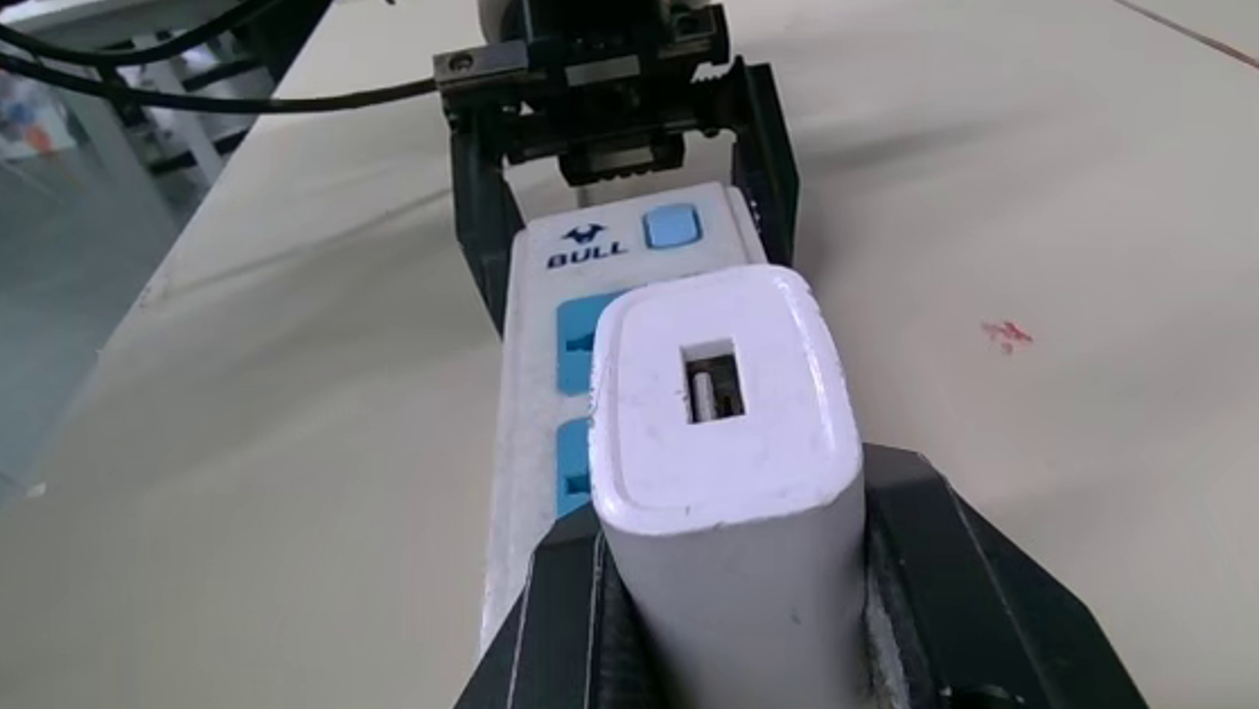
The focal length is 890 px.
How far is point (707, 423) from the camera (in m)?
0.079
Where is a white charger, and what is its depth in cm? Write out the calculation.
Pixel: (725, 427)
Opposite edges: (612, 549), (862, 532)
Apparent size = √((862 - 612)² + (549 - 532)²) = 251 px
Real size ≈ 2.1 cm
Depth = focal length × real size / apparent size = 890 × 2.1 / 251 = 7.4 cm
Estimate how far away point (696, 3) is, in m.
0.249
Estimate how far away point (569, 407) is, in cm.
14.1
